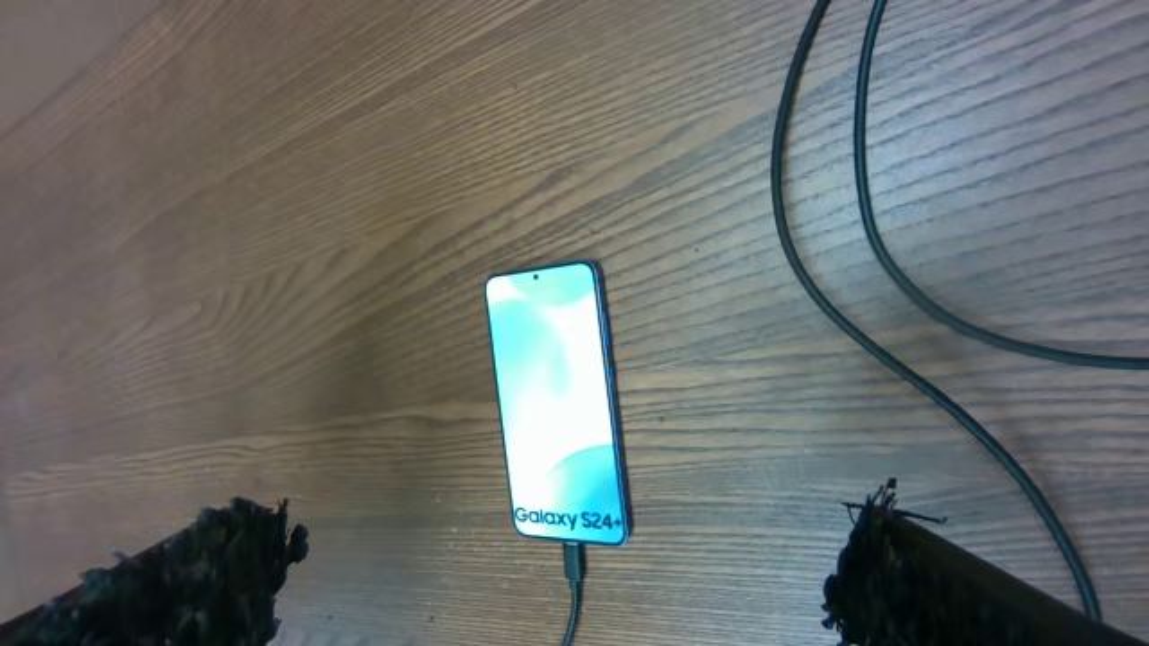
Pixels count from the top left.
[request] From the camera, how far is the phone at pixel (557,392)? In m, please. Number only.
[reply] 0.331
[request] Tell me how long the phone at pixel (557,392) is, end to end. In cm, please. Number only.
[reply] 15.7
